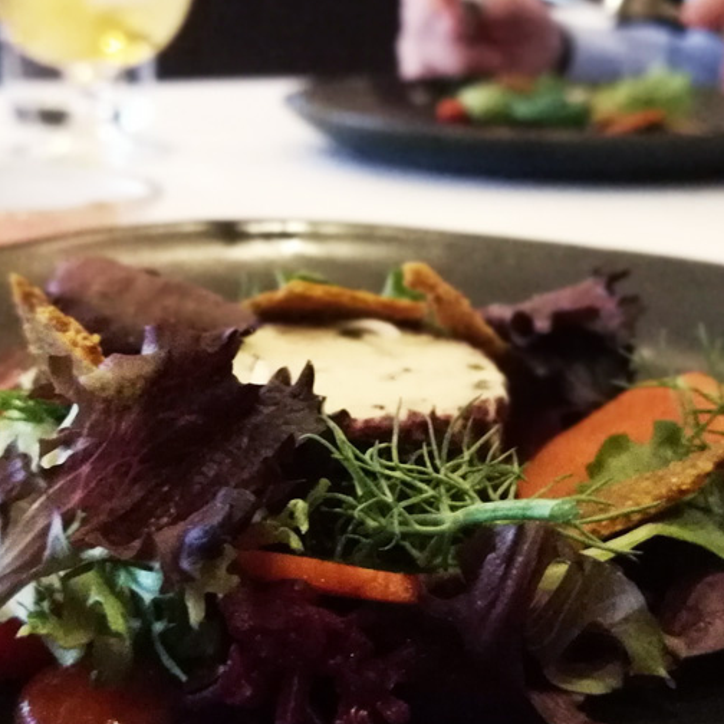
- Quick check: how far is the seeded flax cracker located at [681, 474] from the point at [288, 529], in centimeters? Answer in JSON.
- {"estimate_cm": 6.6}
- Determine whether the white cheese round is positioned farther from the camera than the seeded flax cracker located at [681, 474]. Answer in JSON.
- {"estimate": true}
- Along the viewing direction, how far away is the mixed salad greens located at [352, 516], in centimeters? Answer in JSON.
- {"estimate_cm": 31.1}
